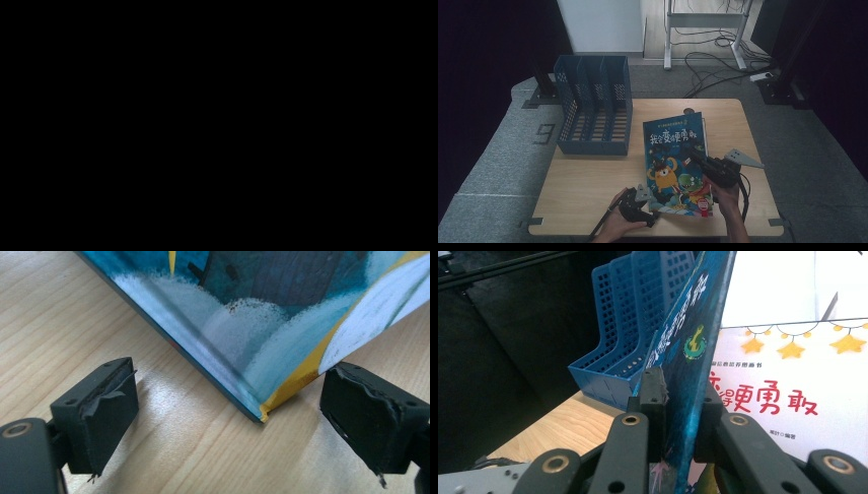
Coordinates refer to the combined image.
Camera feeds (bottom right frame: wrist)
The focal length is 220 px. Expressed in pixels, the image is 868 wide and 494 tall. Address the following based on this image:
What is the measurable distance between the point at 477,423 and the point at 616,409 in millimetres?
949

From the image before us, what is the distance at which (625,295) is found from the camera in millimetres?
545

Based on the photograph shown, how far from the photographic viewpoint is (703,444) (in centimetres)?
7.8

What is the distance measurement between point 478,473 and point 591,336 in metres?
1.272

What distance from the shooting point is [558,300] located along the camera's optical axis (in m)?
1.223

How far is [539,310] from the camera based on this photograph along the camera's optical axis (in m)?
1.173

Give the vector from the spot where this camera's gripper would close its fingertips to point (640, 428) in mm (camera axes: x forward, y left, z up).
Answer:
(-44, 13, -11)

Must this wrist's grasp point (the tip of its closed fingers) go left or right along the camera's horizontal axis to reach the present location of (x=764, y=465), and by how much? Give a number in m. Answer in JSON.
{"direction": "right", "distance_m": 0.018}

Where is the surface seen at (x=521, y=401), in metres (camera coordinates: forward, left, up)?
(1.158, 0.692, -0.155)

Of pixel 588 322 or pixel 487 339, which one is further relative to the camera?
pixel 588 322

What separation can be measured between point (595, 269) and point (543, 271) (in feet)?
2.541

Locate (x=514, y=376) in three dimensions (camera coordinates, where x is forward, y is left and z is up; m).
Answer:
(1.125, 0.708, -0.020)

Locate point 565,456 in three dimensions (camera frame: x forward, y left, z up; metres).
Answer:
(0.058, 0.023, -0.022)

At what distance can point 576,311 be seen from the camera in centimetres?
129.9

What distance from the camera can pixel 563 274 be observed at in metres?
1.217

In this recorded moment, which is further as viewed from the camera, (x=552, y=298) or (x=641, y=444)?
(x=552, y=298)

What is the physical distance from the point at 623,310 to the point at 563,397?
3.116 ft

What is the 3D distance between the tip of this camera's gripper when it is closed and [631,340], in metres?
0.470

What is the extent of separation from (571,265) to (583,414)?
1.059 m

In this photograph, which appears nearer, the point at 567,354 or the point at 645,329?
the point at 645,329

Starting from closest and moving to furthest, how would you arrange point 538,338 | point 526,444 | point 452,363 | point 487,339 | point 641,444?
point 641,444, point 526,444, point 452,363, point 487,339, point 538,338

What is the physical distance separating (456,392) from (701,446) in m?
1.255

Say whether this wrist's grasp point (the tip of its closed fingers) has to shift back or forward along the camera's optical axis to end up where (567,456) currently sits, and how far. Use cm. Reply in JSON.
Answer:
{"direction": "back", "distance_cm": 5.5}

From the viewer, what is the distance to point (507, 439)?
113.0 cm

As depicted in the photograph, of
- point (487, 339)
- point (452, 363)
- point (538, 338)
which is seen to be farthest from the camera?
point (538, 338)

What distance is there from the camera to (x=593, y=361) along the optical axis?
598 mm

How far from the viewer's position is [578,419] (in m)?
0.492
